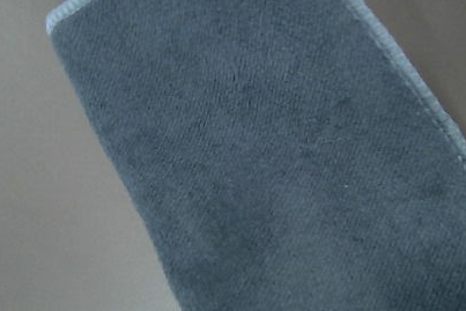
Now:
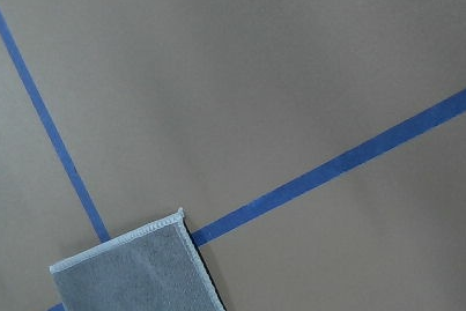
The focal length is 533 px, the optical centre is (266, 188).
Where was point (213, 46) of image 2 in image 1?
out of view
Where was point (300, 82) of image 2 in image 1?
out of view
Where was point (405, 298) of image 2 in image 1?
out of view
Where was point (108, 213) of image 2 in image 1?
out of view
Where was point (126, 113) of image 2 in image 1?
out of view
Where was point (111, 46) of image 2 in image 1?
out of view
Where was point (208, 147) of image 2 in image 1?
out of view
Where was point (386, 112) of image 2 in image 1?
out of view
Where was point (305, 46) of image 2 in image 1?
out of view
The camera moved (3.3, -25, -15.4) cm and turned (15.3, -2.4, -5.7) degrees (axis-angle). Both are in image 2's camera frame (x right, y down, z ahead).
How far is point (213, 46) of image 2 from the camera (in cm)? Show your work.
In image 1: out of view, so can't triangulate
Depth by eye ≈ 32.3 cm
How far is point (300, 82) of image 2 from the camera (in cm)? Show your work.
In image 1: out of view, so can't triangulate
Depth by eye ≈ 30.2 cm
